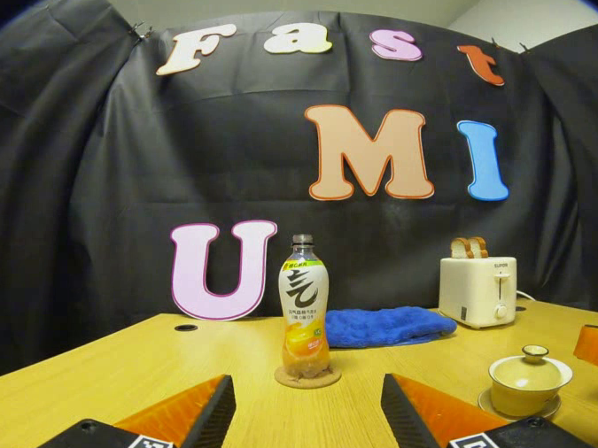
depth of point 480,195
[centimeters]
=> 73 cm
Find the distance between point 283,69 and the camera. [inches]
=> 30 in
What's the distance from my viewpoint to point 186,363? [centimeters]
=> 36 cm
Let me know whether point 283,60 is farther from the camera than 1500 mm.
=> No
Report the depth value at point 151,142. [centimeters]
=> 75 cm
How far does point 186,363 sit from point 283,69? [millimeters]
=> 887 mm
